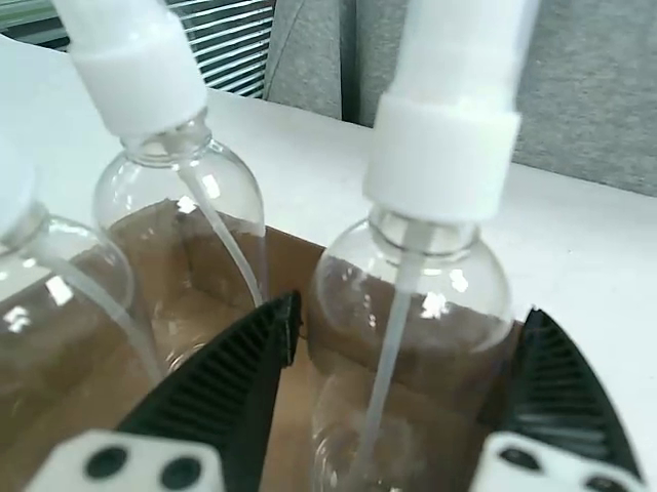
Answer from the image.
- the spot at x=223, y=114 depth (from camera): 14.9 inches
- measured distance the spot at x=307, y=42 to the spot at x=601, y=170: 8.5 inches
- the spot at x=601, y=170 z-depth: 11.1 inches
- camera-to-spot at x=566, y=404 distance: 3.4 inches
